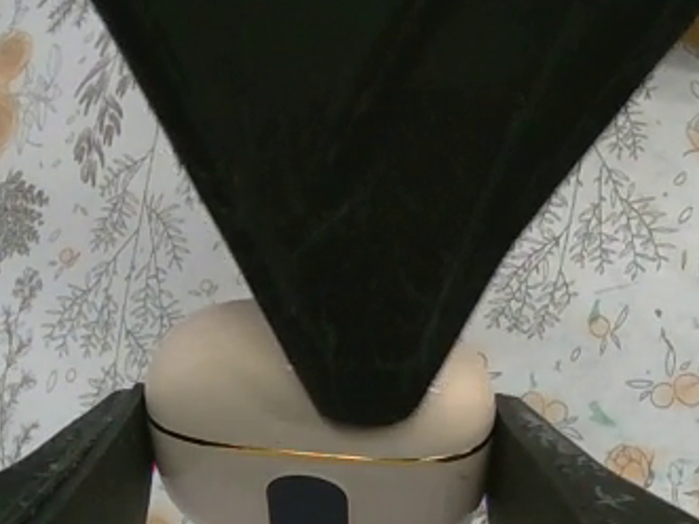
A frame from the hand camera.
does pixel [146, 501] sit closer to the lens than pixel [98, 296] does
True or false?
true
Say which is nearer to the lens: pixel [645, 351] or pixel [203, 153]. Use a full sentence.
Between pixel [645, 351] and pixel [203, 153], the lens is nearest to pixel [203, 153].
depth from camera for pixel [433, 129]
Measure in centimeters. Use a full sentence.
The z-distance from the camera to pixel [433, 129] is 9.7 centimetres.
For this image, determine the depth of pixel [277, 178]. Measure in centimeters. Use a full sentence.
The z-distance from the camera to pixel [277, 178] is 9.5 centimetres.
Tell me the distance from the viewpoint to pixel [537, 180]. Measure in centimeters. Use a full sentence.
Pixel [537, 180] sits 10.0 centimetres from the camera.
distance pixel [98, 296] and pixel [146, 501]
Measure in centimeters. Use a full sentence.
As the crow flies, pixel [98, 296] to pixel [146, 501] is 36.8 centimetres.
